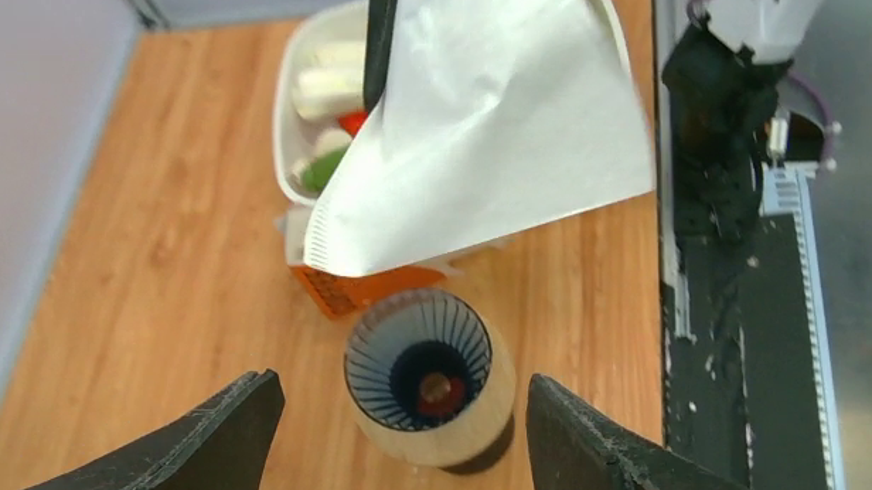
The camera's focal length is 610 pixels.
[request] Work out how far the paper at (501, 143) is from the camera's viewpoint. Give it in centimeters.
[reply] 18.1 centimeters.
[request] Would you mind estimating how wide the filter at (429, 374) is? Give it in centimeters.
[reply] 11.0 centimeters.
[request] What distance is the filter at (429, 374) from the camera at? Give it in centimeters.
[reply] 45.9 centimeters.
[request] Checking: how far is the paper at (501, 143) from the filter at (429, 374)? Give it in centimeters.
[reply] 29.3 centimeters.
